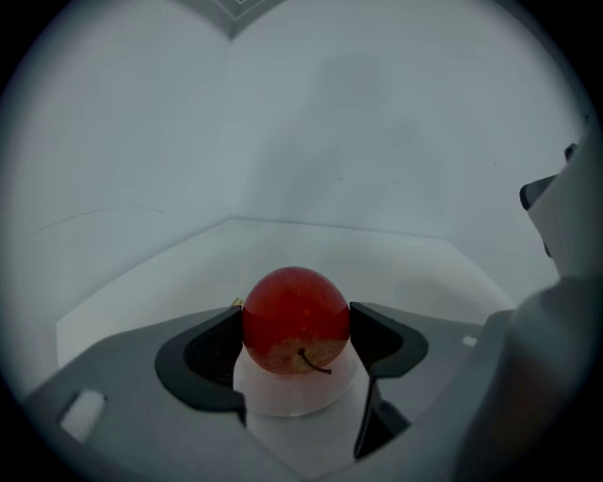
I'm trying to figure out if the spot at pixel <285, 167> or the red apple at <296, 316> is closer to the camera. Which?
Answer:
The red apple at <296, 316>.
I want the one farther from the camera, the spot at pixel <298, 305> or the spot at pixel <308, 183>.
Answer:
The spot at pixel <308, 183>.
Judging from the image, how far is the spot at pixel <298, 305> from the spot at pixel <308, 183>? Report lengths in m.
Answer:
0.424 m.
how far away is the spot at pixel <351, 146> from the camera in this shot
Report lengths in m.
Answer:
0.360 m.
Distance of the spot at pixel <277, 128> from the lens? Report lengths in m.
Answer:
0.379 m.
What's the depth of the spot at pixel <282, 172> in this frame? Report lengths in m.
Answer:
0.435 m.
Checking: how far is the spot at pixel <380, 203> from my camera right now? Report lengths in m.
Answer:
0.407 m.
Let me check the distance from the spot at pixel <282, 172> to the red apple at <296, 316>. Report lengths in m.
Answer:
0.456 m.
